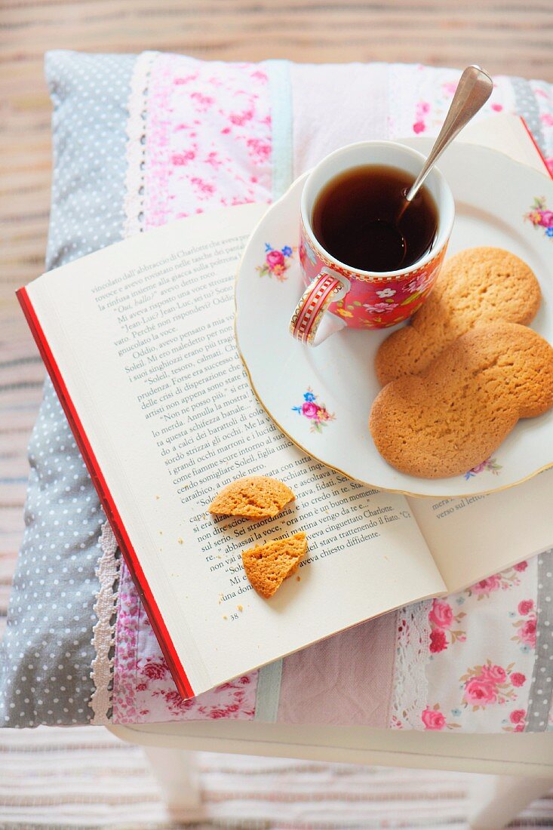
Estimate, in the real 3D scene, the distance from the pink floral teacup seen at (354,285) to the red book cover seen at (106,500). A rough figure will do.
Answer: ~6 inches
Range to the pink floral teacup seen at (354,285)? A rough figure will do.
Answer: ~18 inches
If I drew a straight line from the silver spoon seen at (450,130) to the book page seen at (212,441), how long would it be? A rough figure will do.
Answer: ~7 inches
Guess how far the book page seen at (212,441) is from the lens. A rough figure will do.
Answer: ~19 inches
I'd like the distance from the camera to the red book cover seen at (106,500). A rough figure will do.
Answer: ~19 inches
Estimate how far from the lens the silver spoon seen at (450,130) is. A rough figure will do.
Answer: ~17 inches
